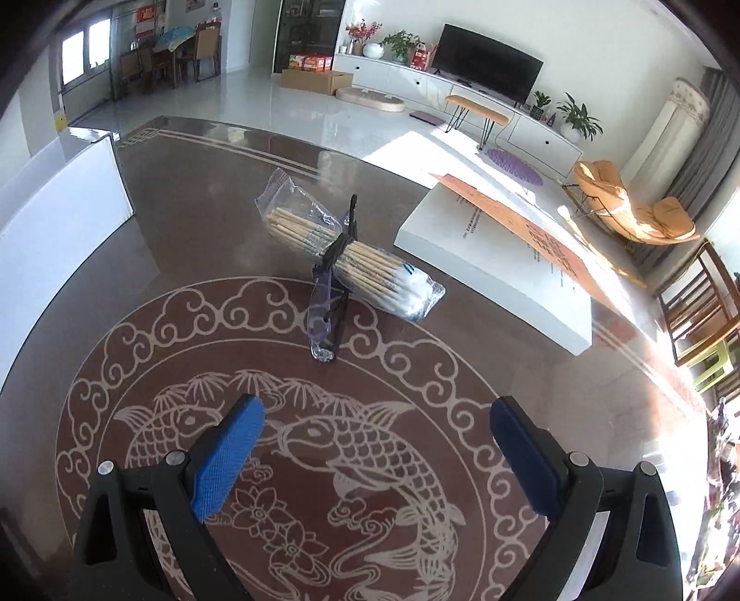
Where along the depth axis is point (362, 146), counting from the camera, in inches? approximately 57.1 in
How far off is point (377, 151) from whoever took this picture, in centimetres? approximately 143.8 cm
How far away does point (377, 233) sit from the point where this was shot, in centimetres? approximately 25.7 cm
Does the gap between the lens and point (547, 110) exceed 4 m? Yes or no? no
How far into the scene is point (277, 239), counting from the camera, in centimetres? approximately 23.1 cm
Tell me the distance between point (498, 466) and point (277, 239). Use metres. approximately 0.249 m
